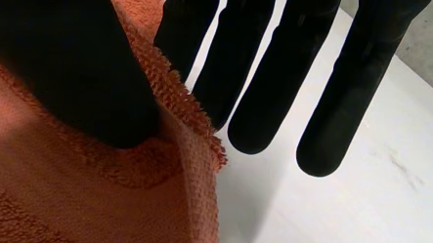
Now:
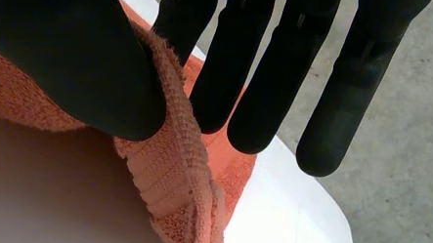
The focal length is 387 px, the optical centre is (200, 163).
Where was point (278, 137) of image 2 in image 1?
[430, 86]
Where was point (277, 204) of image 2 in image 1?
out of view
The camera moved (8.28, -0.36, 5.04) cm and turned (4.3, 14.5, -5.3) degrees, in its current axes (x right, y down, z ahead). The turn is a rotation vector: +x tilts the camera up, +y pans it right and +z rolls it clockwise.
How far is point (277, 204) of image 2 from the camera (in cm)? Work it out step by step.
Same point in image 1: out of view, so can't triangulate
Estimated depth ≈ 43.7 cm
